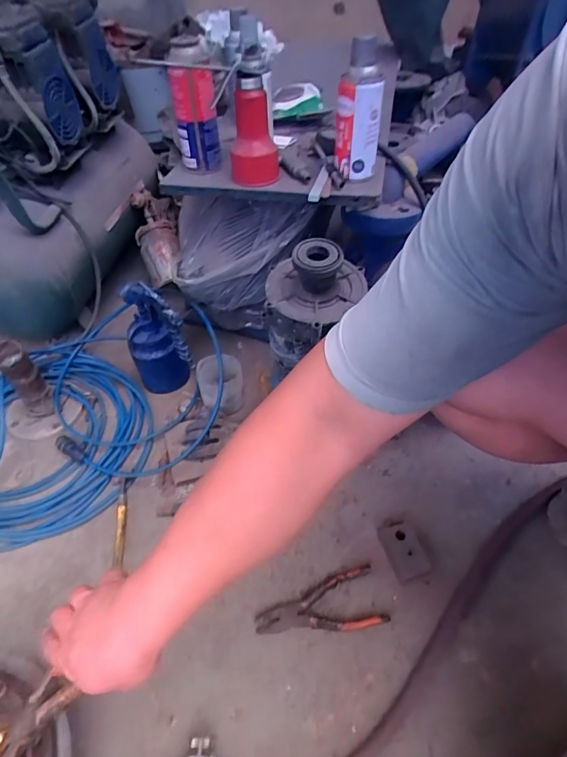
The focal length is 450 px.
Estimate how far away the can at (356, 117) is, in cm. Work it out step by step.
Edges: (367, 35), (353, 181)
True size across the line of sight ≈ 21.2 cm
Size in the image = √((367 - 353)² + (181 - 35)²) = 147 px
Distance from the camera = focal length · true size / size in the image = 450 · 21.2 / 147 = 64.9 cm
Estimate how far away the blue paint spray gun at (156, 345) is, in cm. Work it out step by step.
Edges: (138, 282), (170, 393)
True size across the line of sight ≈ 23.1 cm
Size in the image = √((170 - 138)² + (393 - 282)²) = 116 px
Distance from the camera = focal length · true size / size in the image = 450 · 23.1 / 116 = 89.6 cm
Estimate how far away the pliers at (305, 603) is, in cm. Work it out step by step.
Edges: (254, 624), (389, 616)
True size across the line of sight ≈ 20.0 cm
Size in the image = √((389 - 254)² + (624 - 616)²) = 135 px
Distance from the camera = focal length · true size / size in the image = 450 · 20.0 / 135 = 66.7 cm
